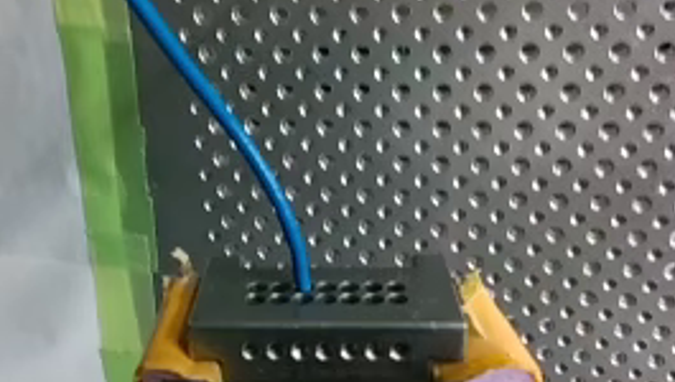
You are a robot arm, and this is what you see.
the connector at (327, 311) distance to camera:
11.6 cm.
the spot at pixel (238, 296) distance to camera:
12.1 cm.
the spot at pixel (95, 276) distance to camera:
47.4 cm.
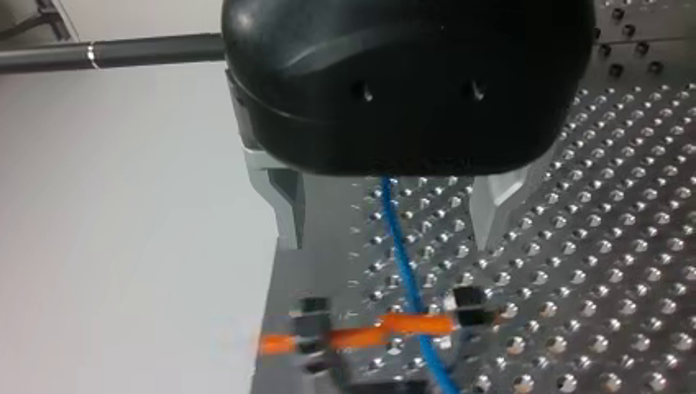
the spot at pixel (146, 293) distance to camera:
33.4 cm.
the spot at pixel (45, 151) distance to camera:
45.2 cm.
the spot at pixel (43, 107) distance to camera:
50.3 cm.
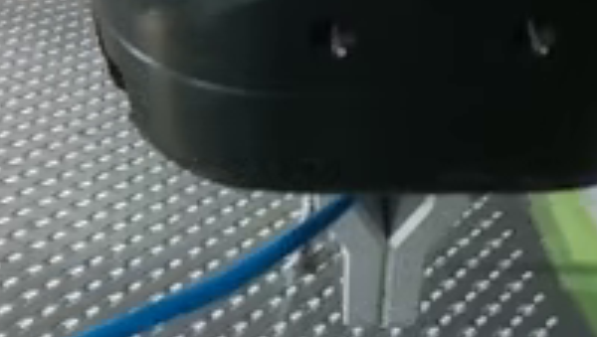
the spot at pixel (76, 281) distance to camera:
45.0 cm.
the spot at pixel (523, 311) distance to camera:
48.6 cm.
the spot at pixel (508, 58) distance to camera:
8.0 cm.
